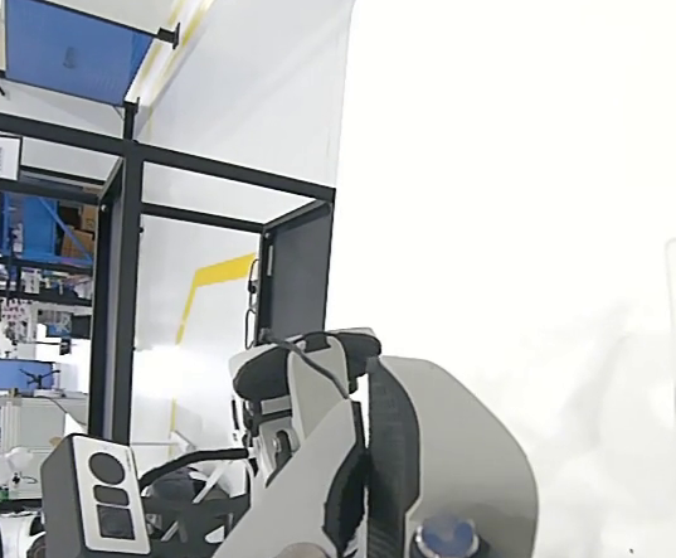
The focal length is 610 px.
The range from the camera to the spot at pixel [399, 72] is 0.556 metres.
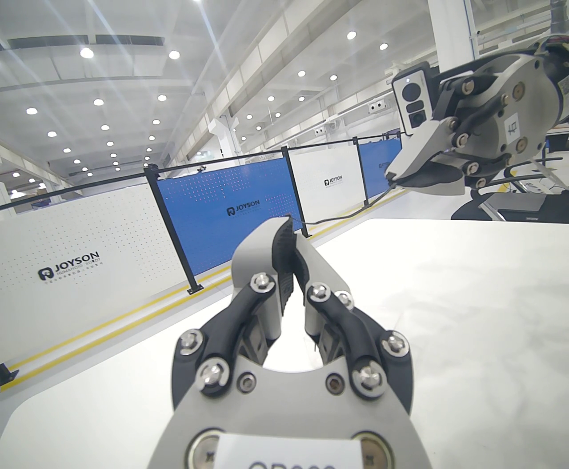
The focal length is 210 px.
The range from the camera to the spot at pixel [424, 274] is 0.394 metres.
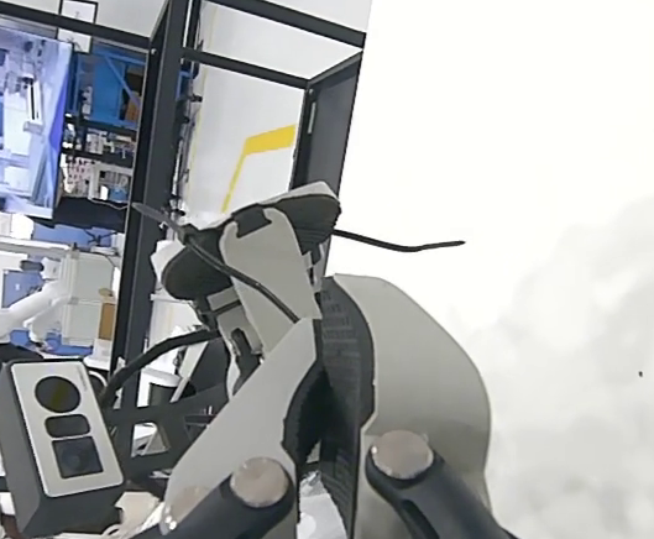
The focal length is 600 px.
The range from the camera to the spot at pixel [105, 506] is 0.235 metres.
